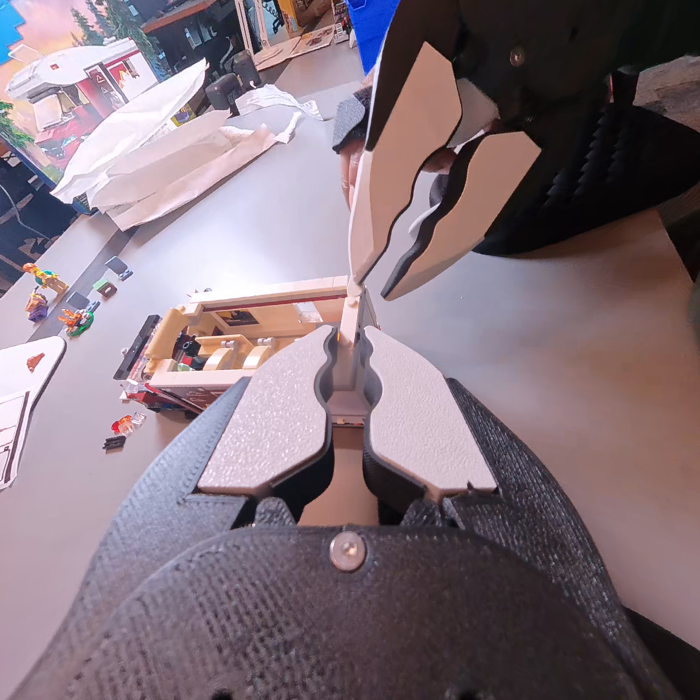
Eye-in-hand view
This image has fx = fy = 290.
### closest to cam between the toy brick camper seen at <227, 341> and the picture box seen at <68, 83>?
the toy brick camper

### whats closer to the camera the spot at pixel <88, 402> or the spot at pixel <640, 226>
the spot at pixel <640, 226>

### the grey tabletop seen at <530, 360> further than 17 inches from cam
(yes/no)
no

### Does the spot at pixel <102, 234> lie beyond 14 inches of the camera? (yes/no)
yes

